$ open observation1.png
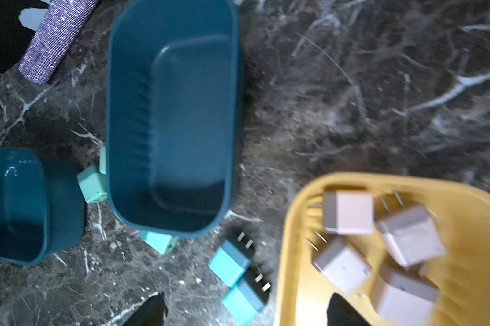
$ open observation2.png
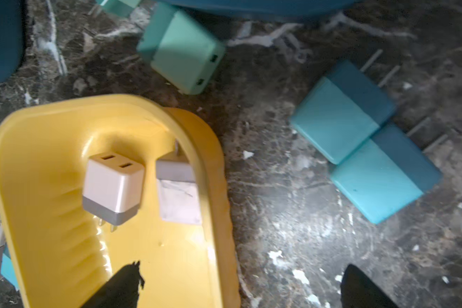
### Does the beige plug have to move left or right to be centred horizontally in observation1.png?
left

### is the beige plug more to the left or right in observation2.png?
left

